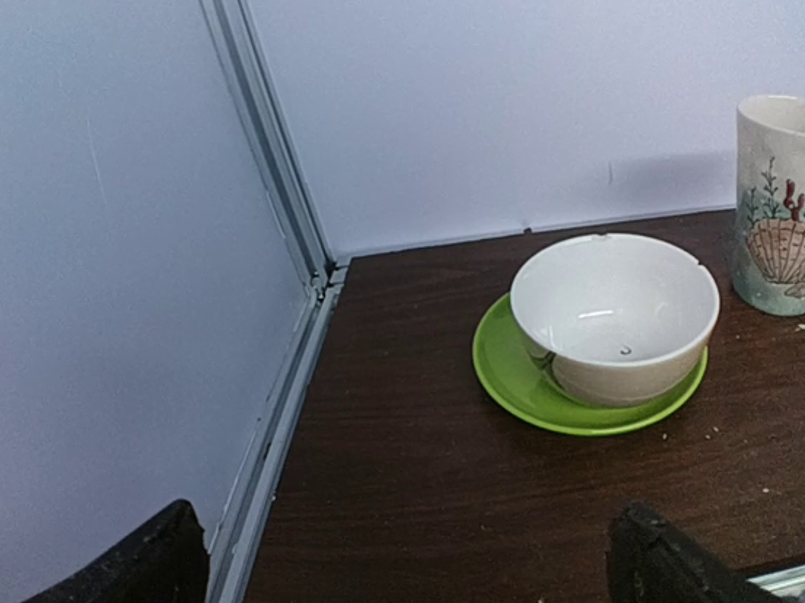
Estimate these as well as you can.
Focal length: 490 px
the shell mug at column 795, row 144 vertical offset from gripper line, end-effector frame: 7 centimeters up.
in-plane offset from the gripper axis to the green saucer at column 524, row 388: 7 centimeters right, 9 centimeters down.
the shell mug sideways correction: 22 centimeters right.
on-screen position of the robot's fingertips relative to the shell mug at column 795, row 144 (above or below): Below.
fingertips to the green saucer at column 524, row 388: 20 centimeters.
